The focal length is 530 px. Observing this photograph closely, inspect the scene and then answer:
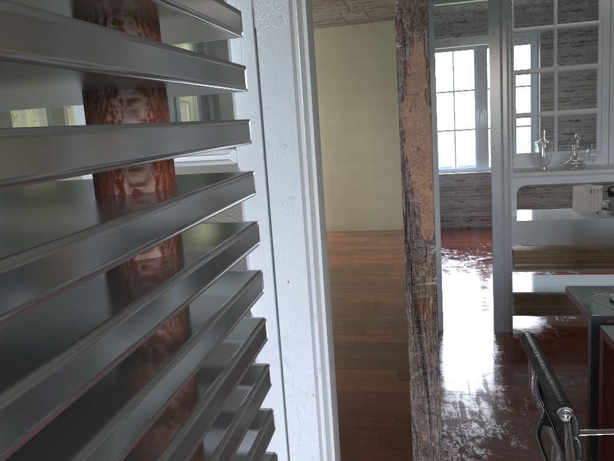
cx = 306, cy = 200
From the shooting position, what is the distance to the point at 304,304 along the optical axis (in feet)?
4.98

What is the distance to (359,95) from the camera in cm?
768

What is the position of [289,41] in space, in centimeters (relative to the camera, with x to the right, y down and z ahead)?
(-5, -42, 141)

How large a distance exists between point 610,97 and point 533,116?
21.2 inches

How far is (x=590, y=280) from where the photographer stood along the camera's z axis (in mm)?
4139

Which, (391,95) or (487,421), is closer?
(487,421)

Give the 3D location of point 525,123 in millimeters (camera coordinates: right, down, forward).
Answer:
(1693, -595, 4114)

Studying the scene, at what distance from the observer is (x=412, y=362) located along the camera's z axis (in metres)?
1.21

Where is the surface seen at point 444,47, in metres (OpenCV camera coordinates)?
(0.99, -1.10, 3.80)

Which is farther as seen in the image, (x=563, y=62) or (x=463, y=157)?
(x=463, y=157)

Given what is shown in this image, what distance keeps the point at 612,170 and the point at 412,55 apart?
10.6ft

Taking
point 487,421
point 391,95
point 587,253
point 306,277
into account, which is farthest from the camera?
point 391,95

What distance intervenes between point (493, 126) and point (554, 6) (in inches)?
40.8

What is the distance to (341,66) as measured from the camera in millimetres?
7663

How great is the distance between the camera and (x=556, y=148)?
13.4ft

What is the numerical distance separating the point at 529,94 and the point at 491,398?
2283 millimetres

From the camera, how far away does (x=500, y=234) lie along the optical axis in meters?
3.93

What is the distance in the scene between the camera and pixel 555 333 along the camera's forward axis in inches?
155

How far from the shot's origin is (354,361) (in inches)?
147

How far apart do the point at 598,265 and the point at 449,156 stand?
4028 millimetres

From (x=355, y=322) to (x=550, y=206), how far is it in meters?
4.32

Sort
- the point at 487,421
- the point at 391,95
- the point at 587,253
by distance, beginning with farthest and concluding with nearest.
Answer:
the point at 391,95 → the point at 587,253 → the point at 487,421

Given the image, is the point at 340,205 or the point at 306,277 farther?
the point at 340,205
